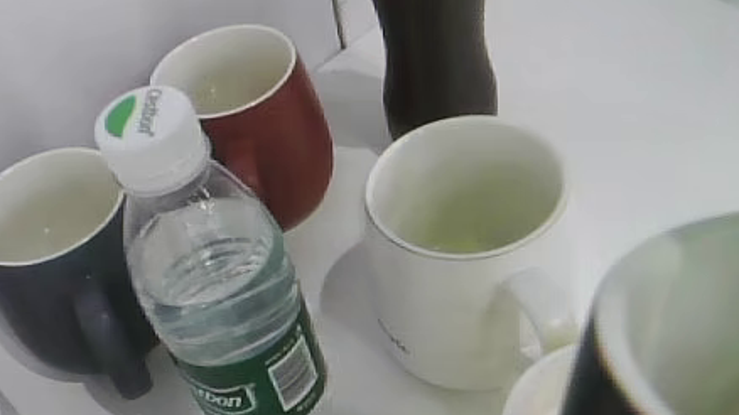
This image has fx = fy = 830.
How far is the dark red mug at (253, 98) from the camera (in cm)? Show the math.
True size ~ 10.4 cm
Edge pixels: (198, 35), (328, 183)
Size in the image = sqrt((328 - 198)**2 + (183 - 35)**2) = 197 px
Distance = focal length * true size / size in the image = 830 * 10.4 / 197 = 43.8 cm
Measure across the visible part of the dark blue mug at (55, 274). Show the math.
True size ~ 10.8 cm
Edge pixels: (30, 158), (78, 374)
Size in the image = sqrt((78 - 30)**2 + (374 - 158)**2) = 221 px
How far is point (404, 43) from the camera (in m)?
0.411
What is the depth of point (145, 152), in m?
0.250
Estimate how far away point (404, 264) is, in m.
0.322
